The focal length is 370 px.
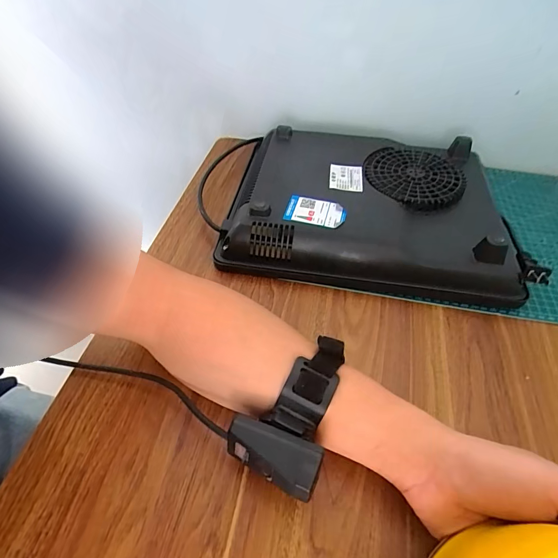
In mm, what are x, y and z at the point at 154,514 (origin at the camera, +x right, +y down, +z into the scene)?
(-91, 172, 273)

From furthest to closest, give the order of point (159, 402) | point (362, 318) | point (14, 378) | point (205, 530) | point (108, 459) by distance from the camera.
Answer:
point (14, 378)
point (362, 318)
point (159, 402)
point (108, 459)
point (205, 530)

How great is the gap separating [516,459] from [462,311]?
20.3 centimetres

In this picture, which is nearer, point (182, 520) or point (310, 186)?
point (182, 520)

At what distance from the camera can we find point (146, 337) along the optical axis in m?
0.30

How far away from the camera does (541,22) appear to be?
0.39 metres

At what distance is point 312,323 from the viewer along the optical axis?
15.40 inches

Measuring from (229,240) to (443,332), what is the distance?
0.813 feet

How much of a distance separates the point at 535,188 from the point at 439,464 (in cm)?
50.3

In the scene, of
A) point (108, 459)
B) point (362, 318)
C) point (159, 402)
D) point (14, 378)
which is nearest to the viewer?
point (108, 459)

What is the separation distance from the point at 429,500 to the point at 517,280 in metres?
0.25

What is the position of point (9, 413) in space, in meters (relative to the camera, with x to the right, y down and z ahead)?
(-0.280, 0.140, 0.388)

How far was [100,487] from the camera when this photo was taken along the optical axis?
0.28 metres

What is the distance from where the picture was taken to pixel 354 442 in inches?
10.70

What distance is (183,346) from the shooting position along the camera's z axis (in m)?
0.29

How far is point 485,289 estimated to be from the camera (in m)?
0.40

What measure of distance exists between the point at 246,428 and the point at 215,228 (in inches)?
10.18

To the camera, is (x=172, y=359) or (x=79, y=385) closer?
(x=172, y=359)

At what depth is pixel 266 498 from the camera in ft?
0.93

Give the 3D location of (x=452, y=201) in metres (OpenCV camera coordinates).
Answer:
(0.211, -0.094, 0.454)

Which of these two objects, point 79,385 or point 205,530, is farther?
point 79,385

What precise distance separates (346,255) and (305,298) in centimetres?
6.7

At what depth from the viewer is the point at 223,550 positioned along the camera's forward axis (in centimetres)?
26.0
